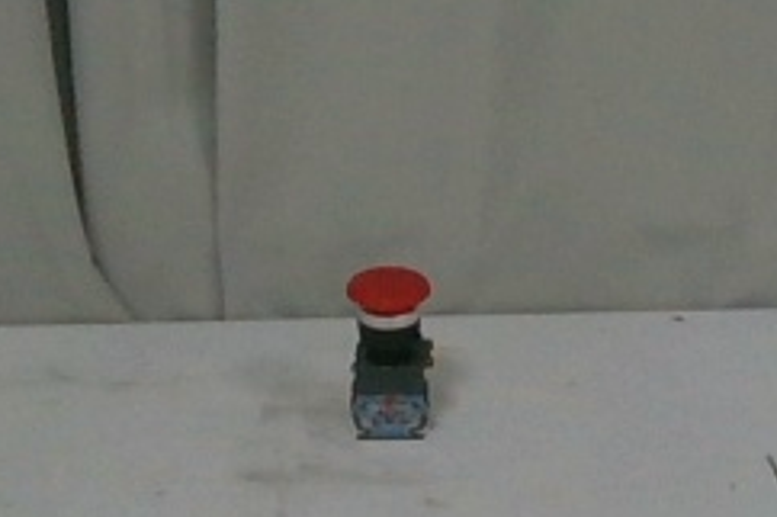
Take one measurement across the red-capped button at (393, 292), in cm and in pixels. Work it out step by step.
Actual size ≈ 3.6 cm
Edge pixels: (348, 292), (428, 292)
Size in the image = 428 − 348 = 80 px
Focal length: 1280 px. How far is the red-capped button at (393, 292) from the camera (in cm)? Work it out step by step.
Distance = focal length × actual size ÷ size in the image = 1280 × 3.6 ÷ 80 = 57.6 cm
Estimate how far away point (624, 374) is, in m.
0.65
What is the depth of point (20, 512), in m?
0.57
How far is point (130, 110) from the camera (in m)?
0.63
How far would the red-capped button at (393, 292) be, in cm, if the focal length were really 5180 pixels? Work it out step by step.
Distance = focal length × actual size ÷ size in the image = 5180 × 3.6 ÷ 80 = 233.1 cm
